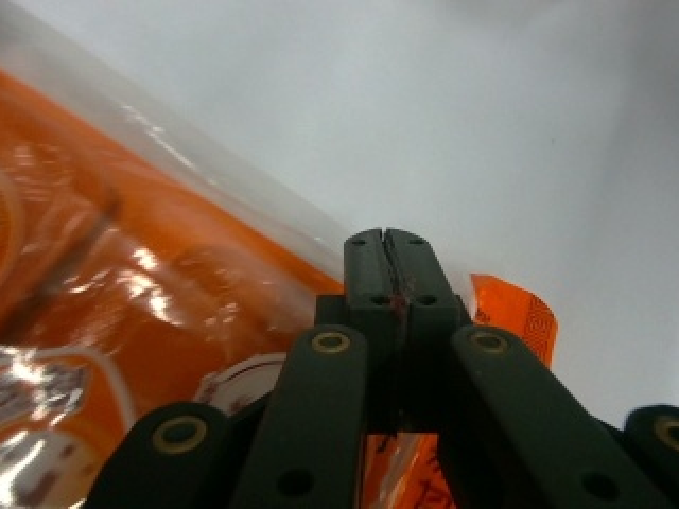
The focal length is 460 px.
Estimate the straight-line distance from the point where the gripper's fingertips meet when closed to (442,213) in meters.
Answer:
0.039

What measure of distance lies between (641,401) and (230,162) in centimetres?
14.0

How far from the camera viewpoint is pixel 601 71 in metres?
0.171

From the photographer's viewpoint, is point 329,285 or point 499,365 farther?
point 329,285

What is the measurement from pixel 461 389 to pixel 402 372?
0.042 ft

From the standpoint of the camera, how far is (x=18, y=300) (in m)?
0.091

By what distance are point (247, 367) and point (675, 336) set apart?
13.7 centimetres

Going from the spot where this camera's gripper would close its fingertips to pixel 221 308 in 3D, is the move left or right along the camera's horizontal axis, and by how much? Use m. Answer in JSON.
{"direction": "left", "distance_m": 0.034}

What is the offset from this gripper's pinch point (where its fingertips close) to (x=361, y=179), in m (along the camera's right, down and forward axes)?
(-0.003, -0.030, 0.023)

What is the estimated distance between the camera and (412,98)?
0.149 meters

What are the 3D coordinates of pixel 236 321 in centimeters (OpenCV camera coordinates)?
(-2.0, 1.3, 9.2)

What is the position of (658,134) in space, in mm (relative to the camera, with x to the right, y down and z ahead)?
(117, -44, 168)

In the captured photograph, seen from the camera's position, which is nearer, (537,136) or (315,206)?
(315,206)

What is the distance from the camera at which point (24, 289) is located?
0.300 feet

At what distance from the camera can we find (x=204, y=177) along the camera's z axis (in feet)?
0.416

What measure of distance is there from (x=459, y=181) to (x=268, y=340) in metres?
0.083

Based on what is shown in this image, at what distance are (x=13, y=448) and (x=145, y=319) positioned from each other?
0.105ft

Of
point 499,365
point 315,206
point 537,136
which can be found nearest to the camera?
point 499,365

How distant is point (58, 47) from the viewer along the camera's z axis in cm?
12.8

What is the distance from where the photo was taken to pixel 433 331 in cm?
7.7

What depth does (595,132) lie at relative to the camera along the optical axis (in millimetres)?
162

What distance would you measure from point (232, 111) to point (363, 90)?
0.137ft

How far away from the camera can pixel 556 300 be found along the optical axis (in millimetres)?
140

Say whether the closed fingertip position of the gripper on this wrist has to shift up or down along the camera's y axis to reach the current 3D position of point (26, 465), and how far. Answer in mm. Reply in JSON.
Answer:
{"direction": "down", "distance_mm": 31}

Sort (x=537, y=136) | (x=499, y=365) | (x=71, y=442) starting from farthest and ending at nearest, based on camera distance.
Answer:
(x=537, y=136), (x=71, y=442), (x=499, y=365)

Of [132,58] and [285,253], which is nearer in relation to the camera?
[285,253]

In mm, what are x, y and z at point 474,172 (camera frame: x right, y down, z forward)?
(43, -26, 146)
